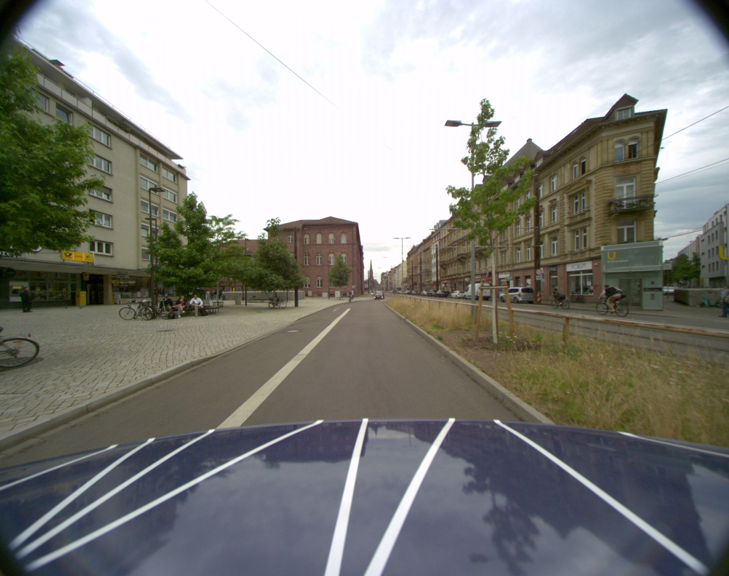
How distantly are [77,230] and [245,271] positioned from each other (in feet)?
49.4

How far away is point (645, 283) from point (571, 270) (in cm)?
928

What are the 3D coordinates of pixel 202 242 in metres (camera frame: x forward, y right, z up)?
(16.37, -10.46, 3.12)

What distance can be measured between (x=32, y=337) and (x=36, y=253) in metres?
6.97

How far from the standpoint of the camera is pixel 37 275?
23408 mm

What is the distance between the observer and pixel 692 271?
70991mm

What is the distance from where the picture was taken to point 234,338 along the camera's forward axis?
29.8 feet

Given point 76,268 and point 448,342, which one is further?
point 76,268

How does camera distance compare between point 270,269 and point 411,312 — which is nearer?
point 411,312

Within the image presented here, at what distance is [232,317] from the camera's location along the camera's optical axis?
647 inches

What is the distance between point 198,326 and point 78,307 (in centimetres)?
1950

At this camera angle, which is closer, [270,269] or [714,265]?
[270,269]

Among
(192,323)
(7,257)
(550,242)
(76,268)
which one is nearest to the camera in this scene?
(7,257)

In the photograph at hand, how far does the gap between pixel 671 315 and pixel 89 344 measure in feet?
89.8

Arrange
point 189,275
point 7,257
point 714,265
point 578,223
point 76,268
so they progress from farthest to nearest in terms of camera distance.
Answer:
point 714,265 > point 578,223 > point 76,268 > point 189,275 > point 7,257

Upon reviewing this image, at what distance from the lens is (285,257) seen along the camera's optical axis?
2113cm

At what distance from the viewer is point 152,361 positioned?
6.14 m

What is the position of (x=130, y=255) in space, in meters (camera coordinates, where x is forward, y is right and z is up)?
(28.14, -25.92, 3.87)

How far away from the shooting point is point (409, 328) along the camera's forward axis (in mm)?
10837

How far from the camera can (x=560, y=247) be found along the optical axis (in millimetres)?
27329

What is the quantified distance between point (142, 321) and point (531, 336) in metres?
17.1

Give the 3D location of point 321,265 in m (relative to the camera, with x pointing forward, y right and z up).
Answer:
(57.88, -10.12, 5.76)

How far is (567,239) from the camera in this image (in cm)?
2621
